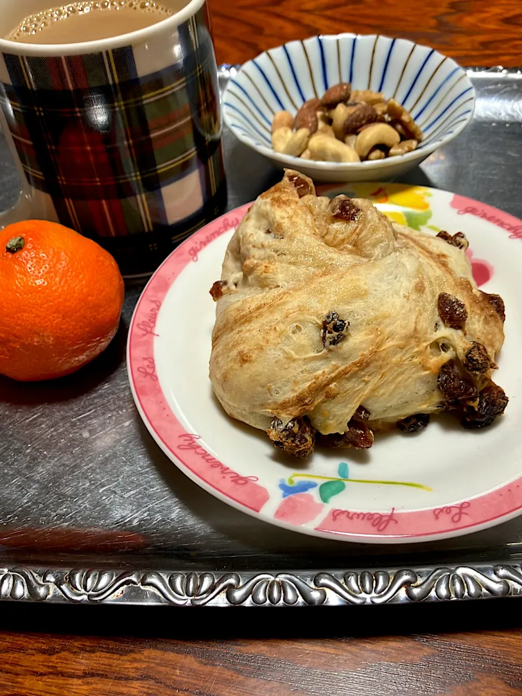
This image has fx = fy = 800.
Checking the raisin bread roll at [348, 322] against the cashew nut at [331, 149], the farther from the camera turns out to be the cashew nut.
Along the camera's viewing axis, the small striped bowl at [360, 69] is 40.6 centimeters out.
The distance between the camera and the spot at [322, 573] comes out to 26.5 centimeters.
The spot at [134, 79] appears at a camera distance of 28.9 centimeters.
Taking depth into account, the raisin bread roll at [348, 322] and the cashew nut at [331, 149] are 12.2 centimeters apart.
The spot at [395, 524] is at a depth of 25.4 centimeters.
